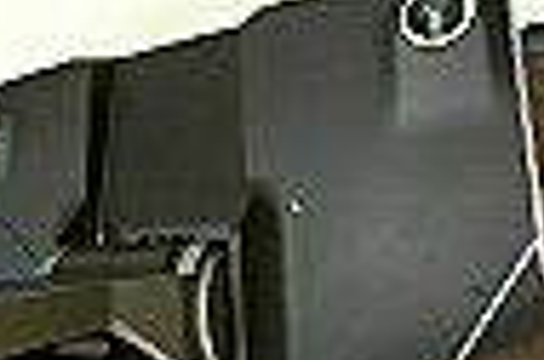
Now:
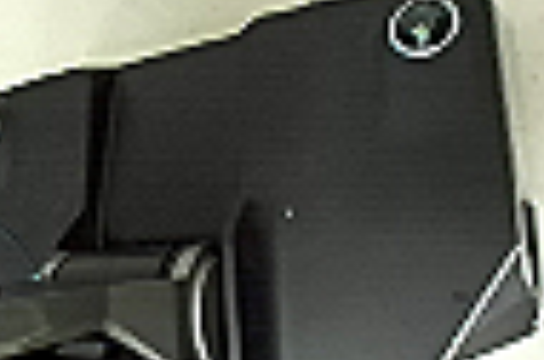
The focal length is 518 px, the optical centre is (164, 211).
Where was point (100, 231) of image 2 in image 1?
[100, 226]
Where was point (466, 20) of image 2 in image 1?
[479, 8]
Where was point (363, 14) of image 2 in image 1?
[372, 2]
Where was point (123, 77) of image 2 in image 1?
[122, 69]
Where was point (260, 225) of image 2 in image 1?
[267, 219]
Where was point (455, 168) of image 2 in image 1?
[469, 160]
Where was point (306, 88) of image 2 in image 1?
[314, 78]
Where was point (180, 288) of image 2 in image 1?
[186, 283]
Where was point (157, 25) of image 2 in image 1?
[157, 18]
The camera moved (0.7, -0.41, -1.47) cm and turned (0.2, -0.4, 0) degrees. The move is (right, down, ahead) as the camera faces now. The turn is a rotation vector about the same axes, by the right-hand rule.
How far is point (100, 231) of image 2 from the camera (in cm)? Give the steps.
Match in image 1: (100, 226)
Lens distortion: small
With the camera's turn undone = (100, 226) rotated by (-0.2, 0.4, 0) degrees = (104, 228)
Parallax in x = 104 − 100 = 4 px, too small to triangulate
Depth by eye ≈ 62.1 cm
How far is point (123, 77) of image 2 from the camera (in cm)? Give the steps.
Match in image 1: (122, 69)
Lens distortion: small
With the camera's turn undone = (122, 69) rotated by (-0.2, 0.4, 0) degrees = (126, 71)
Parallax in y = 71 − 77 = -6 px, too small to triangulate
Depth by eye ≈ 66.7 cm
